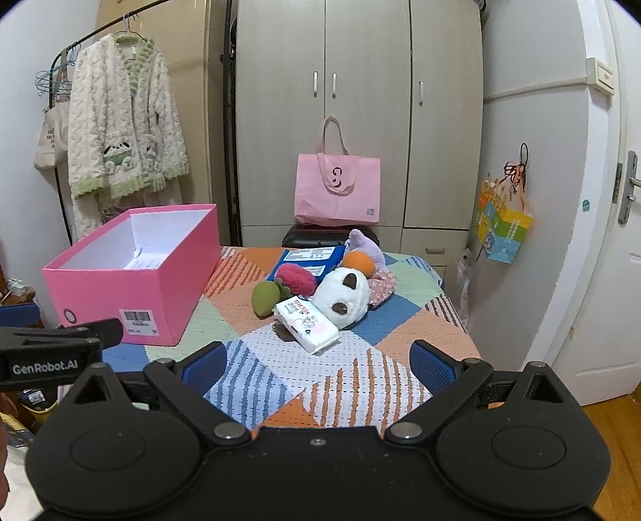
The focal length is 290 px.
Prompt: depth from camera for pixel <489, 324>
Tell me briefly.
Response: 108.8 cm from the camera.

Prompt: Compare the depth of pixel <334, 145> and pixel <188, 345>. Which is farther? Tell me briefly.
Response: Pixel <334, 145>, by depth.

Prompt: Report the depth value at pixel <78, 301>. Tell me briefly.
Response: Somewhere near 30.3 cm.

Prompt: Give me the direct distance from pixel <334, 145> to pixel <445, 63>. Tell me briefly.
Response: approx 63.2 cm

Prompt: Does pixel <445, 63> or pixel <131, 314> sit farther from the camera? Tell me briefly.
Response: Pixel <445, 63>, it's more distant.

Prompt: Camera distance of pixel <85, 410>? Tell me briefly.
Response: 5.1 cm or so.

